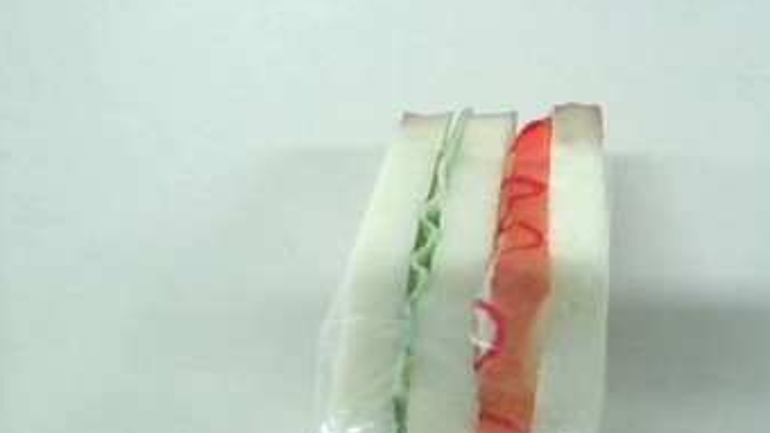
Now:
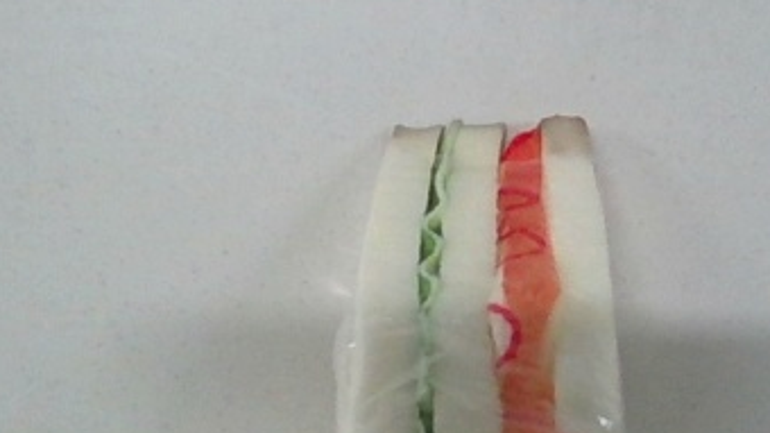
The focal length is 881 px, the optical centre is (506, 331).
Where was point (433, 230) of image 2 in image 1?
moved
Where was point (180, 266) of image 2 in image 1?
[344, 193]
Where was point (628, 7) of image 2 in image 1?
out of view
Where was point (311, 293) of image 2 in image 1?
hidden
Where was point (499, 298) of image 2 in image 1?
moved
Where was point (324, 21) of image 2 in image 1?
out of view
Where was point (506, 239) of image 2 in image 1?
moved
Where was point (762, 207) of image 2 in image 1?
out of view
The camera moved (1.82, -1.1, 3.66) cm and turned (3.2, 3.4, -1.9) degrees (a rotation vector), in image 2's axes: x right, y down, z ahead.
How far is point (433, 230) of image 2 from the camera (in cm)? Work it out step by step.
In image 1: it moved, so can't triangulate
Depth by eye ≈ 15.8 cm
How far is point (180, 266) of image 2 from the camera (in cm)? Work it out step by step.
In image 1: (344, 193)
Lens distortion: small
Corrected for the turn = (344, 193) rotated by (-3.2, -3.4, 1.9) degrees = (295, 235)
Disparity in x = 295 − 180 = 115 px
Pixels from centre = 295 − 506 = -211 px
Depth = (focal length × move right − pixels from centre × move ahead) ÷ disparity = (881 × 1.82 − (-211) × 3.66) ÷ 115 = (1603.42 − (-772.26)) ÷ 115 = 2375.68 ÷ 115 = 20.7 cm
